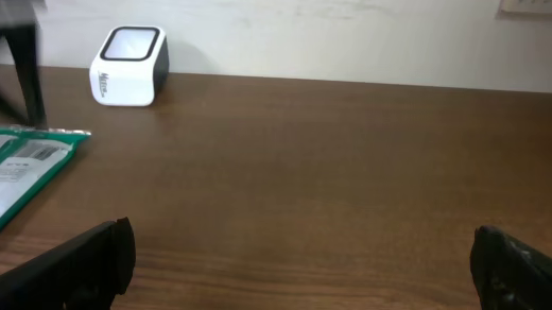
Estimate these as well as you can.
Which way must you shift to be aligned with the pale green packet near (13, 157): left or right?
left
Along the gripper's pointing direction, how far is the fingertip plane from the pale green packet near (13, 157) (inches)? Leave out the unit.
9.5
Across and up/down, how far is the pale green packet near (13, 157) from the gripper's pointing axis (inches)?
left by 11.9; down by 4.7
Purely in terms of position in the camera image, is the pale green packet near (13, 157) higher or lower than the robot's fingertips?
higher
